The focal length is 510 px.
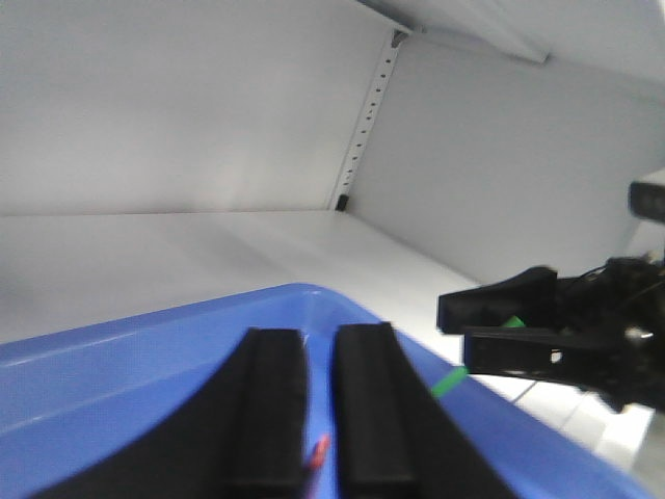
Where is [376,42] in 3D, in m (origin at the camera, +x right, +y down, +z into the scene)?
(0.073, -0.237, 0.662)

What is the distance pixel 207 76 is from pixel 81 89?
120 mm

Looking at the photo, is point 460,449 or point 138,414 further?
point 138,414

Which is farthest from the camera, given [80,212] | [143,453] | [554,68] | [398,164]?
[398,164]

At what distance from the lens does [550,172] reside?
0.58 metres

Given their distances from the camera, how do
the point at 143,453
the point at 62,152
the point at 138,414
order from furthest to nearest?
the point at 62,152 > the point at 138,414 > the point at 143,453

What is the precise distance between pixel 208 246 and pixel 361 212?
1.047 ft

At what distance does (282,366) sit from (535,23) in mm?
460

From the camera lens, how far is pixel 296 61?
571 mm

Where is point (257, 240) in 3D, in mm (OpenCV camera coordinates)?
(-64, 14, 525)

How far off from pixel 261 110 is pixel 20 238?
27.6 cm

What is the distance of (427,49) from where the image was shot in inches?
26.51

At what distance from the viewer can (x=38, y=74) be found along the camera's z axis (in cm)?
38.5

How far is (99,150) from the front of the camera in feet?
1.46

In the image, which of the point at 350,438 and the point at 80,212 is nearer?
the point at 350,438

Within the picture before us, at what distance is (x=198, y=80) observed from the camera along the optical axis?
19.21 inches

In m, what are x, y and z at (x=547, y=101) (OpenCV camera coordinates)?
(0.256, -0.142, 0.584)

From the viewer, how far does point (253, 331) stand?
0.345 ft

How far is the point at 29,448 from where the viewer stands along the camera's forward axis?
215mm

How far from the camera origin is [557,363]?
24.6cm

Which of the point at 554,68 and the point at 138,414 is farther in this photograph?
the point at 554,68

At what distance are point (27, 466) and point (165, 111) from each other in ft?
1.11

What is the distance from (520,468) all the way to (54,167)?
402mm
